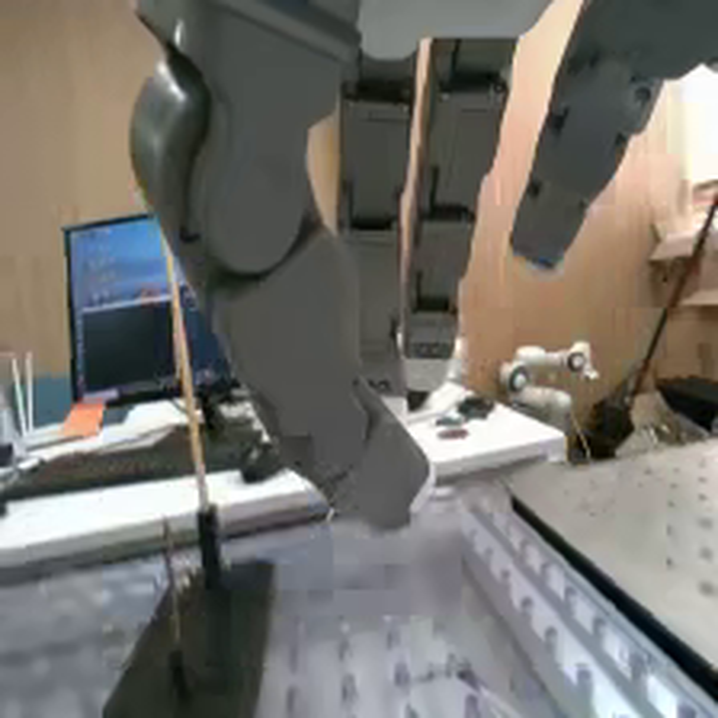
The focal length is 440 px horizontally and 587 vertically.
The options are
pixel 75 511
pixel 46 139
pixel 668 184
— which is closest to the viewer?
pixel 75 511

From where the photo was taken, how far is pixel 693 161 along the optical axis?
275.7 cm

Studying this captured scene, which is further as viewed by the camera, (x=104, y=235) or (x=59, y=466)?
(x=104, y=235)

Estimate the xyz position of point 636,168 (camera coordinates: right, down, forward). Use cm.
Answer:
(172.3, -90.3, 275.4)

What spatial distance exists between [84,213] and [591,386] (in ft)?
10.212

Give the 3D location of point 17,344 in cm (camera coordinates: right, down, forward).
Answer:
(-192.3, -5.5, 241.8)

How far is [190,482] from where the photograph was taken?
72.4cm

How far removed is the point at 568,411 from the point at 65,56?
125.66 inches

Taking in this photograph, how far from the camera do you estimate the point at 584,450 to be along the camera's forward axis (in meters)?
2.699

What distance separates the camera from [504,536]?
0.294 meters

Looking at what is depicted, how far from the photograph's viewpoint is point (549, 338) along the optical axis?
105.84 inches

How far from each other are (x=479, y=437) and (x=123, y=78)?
2653mm

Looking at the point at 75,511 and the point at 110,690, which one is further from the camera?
the point at 75,511

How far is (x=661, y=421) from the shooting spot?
2168 millimetres

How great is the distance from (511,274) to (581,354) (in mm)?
527

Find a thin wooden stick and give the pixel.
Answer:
[184,376]

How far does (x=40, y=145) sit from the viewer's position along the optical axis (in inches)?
95.58

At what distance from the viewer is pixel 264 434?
879mm
